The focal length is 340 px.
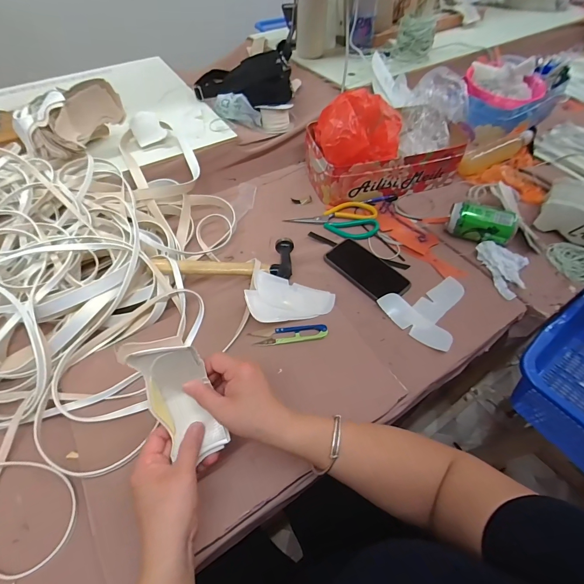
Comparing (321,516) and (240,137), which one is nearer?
(321,516)

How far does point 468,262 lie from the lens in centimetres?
62.2

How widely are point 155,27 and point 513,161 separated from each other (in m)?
1.654

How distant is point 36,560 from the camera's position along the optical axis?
1.231ft

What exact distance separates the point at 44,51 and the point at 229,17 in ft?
2.897

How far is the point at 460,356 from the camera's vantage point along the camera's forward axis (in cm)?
51.3

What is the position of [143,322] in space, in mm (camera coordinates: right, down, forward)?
(-232, 48, 527)

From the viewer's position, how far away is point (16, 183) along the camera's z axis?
1.927ft

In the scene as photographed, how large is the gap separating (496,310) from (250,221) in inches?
19.17

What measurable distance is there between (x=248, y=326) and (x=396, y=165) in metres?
0.441

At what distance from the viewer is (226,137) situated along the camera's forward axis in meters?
0.735

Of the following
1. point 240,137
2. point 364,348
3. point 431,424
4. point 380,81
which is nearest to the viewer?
point 364,348

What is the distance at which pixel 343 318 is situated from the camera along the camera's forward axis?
1.767ft

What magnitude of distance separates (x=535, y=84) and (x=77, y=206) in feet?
3.451

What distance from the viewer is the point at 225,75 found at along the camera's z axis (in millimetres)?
885

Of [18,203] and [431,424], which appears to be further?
[431,424]

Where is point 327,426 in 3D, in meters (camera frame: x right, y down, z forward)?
(0.038, 0.144, 0.360)

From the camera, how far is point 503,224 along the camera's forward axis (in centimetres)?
59.5

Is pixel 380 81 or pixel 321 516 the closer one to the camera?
pixel 321 516

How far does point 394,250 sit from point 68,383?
22.94 inches

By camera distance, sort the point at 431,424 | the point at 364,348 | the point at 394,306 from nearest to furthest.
the point at 364,348
the point at 394,306
the point at 431,424

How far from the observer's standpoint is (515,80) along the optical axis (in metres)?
0.822

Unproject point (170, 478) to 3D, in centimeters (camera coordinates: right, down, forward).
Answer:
(-11.6, 17.8, 32.2)
